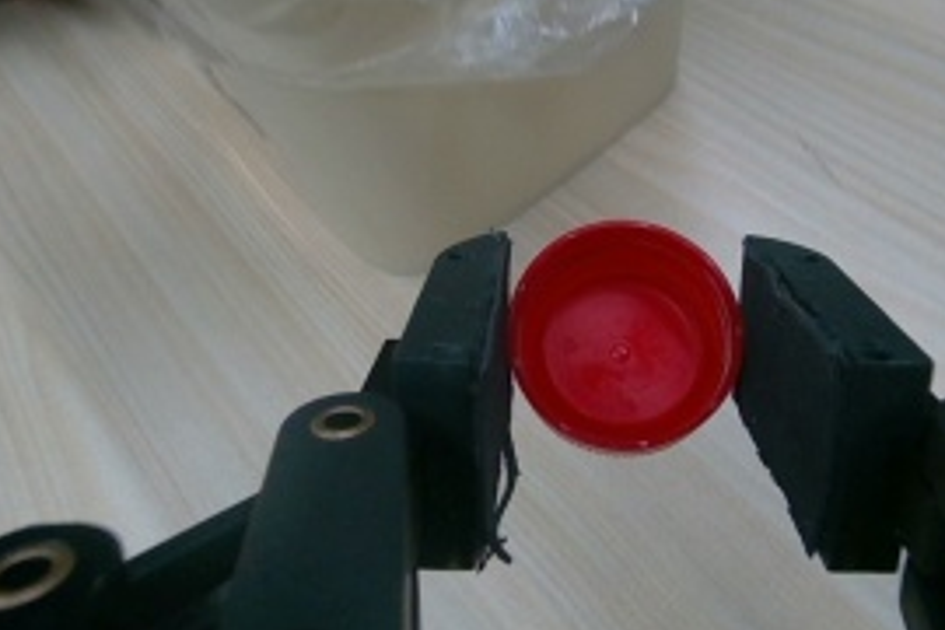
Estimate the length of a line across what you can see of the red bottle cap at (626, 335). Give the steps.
Actual size ≈ 2.8 cm
Edges: (626, 222), (626, 449)
Size in the image = 449 − 222 = 227 px
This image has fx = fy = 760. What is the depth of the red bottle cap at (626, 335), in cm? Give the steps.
Depth = focal length × actual size ÷ size in the image = 760 × 2.8 ÷ 227 = 9.4 cm
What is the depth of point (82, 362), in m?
0.24
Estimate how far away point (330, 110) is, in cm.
18.0
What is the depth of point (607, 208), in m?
0.25
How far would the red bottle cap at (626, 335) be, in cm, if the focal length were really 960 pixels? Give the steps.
Depth = focal length × actual size ÷ size in the image = 960 × 2.8 ÷ 227 = 11.8 cm
